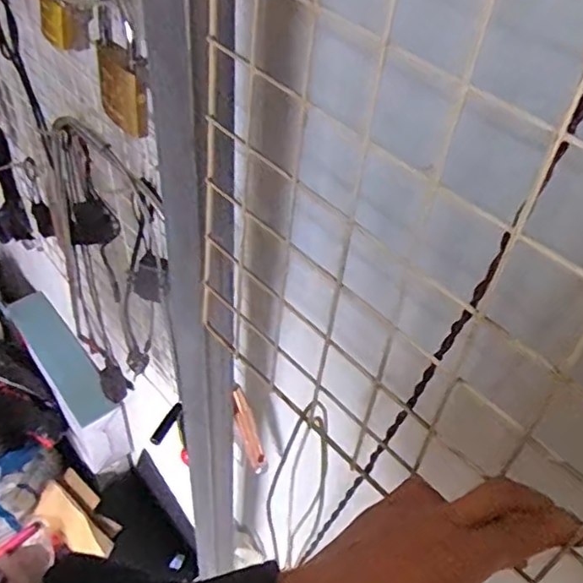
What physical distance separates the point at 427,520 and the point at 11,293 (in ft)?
5.060

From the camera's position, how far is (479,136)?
0.345 metres

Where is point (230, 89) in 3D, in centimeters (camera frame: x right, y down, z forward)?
(-3.9, -12.8, 39.1)

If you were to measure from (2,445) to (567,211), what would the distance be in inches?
49.36

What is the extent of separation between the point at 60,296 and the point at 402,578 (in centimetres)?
151.7

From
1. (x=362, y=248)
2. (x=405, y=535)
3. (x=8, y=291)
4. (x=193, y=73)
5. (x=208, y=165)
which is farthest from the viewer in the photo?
(x=8, y=291)

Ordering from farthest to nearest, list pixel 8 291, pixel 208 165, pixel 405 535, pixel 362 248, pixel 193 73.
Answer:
pixel 8 291 → pixel 362 248 → pixel 208 165 → pixel 193 73 → pixel 405 535

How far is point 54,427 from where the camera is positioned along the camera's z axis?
1269mm

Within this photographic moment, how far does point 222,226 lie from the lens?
17.90 inches

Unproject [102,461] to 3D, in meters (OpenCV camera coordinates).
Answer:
(-0.403, 0.364, 1.309)

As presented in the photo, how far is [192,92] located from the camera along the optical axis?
38.3cm

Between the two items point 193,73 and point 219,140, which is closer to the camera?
point 193,73

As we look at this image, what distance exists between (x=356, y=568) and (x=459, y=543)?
52mm

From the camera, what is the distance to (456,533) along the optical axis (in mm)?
305

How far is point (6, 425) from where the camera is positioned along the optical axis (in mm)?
1273

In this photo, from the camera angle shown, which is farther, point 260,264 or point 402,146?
point 260,264

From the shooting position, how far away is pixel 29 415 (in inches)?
50.08

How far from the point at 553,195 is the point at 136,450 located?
3.822ft

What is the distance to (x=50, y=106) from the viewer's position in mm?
787

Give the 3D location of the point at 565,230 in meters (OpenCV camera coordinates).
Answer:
(0.140, -0.031, 0.314)

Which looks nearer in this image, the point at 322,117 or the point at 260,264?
the point at 322,117

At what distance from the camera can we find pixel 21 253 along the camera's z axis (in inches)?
60.21

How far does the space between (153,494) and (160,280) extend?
2.932 ft
